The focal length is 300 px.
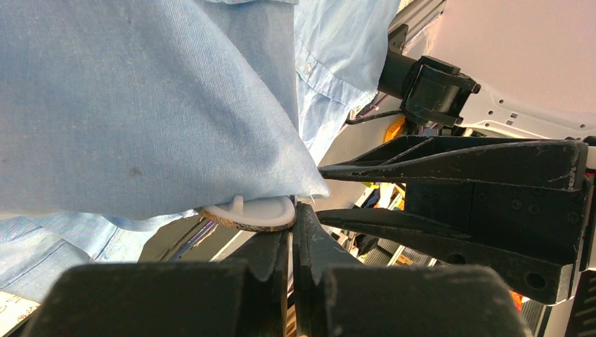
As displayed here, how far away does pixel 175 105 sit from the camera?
4.14 inches

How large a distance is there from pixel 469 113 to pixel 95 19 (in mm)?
456

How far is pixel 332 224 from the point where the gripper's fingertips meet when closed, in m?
0.037

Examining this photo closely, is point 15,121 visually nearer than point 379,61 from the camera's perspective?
Yes

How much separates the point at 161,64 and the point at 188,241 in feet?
0.857

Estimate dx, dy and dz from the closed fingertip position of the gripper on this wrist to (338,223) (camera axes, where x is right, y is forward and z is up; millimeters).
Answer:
(25, 27, -11)

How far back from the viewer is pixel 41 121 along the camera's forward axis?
3.66 inches

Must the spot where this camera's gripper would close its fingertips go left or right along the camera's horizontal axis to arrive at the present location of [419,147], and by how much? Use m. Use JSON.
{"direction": "right", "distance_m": 0.078}

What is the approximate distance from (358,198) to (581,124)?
53.3 centimetres

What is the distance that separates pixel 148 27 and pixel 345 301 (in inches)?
4.23

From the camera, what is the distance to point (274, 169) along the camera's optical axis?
11.7 centimetres

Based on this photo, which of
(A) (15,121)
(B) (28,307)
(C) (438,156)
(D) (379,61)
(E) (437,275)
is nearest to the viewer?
(E) (437,275)

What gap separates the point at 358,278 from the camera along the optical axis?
3.2cm

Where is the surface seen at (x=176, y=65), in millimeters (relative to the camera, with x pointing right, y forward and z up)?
(-42, 104, 37)

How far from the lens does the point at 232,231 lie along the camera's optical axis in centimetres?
38.8

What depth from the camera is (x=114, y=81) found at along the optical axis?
0.324 feet

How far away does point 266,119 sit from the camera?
116mm

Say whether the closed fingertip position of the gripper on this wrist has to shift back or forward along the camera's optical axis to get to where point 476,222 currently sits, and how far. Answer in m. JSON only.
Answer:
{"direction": "forward", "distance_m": 0.025}

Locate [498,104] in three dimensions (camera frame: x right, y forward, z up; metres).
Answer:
(0.274, 0.412, 0.093)

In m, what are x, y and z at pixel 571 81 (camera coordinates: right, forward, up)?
(0.543, 0.597, 0.181)

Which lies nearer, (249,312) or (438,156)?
(249,312)

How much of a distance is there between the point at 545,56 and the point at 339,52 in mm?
503

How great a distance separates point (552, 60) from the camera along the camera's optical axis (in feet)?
1.953

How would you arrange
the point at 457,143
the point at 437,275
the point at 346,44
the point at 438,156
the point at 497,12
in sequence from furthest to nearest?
the point at 497,12 > the point at 346,44 > the point at 457,143 > the point at 438,156 > the point at 437,275

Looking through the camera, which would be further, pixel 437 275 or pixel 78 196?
pixel 78 196

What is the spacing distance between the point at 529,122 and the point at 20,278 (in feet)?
1.816

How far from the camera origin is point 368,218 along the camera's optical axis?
0.586ft
